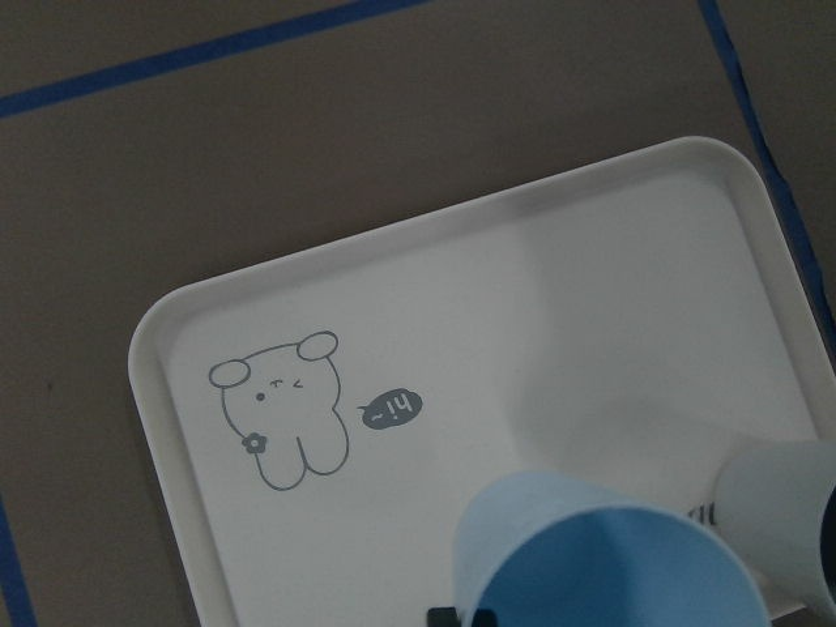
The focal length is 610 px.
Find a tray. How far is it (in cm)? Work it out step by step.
Location: (431, 327)
Opposite edges: (165, 498), (809, 305)
Size in the image = √((809 − 165)² + (498 − 305)²) = 672 px
Real size ≈ 31.2 cm
Depth = focal length × real size ÷ size in the image = 610 × 31.2 ÷ 672 = 28.3 cm
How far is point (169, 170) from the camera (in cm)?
28.7
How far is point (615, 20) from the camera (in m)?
0.311
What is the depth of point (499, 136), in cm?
30.0
